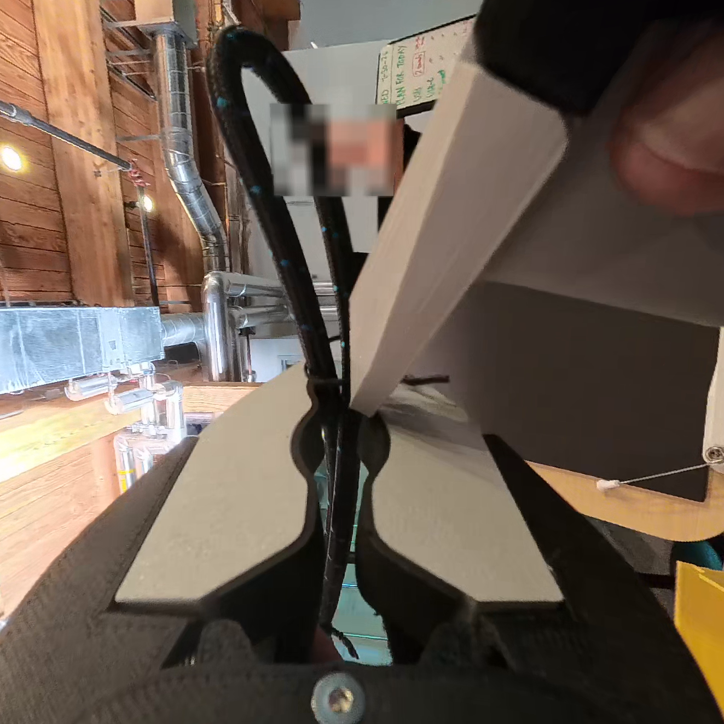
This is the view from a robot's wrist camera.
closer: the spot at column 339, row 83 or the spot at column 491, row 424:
spot at column 491, row 424
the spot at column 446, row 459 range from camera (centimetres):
8.7
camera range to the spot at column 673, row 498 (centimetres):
33.9
